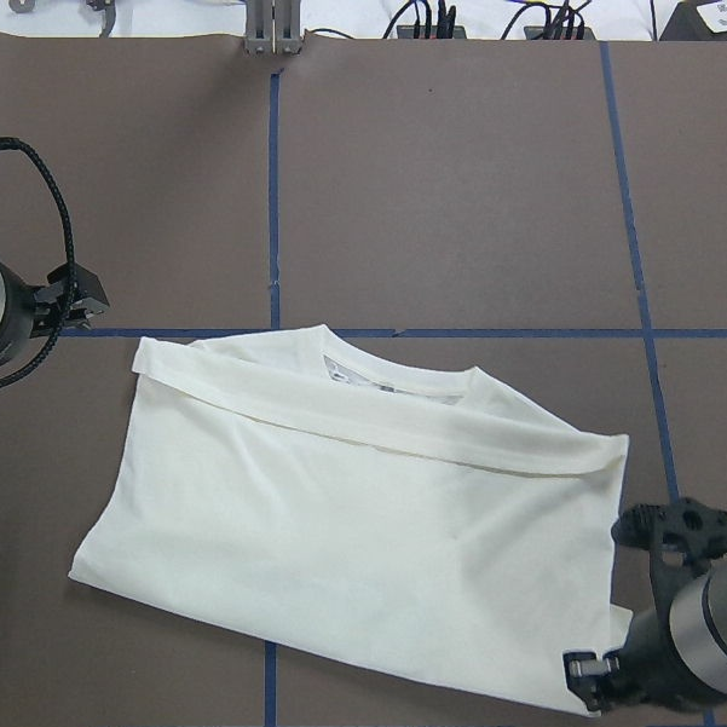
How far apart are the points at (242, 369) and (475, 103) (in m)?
0.450
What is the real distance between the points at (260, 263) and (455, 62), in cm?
36.7
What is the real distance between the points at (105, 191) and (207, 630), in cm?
51.1
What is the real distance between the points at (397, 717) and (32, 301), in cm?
47.9
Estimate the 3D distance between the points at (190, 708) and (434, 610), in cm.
23.9
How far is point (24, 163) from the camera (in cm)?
98.0
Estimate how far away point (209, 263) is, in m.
0.931
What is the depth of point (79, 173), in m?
0.974
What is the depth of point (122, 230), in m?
0.940
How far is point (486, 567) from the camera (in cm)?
79.5
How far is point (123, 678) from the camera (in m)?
0.775
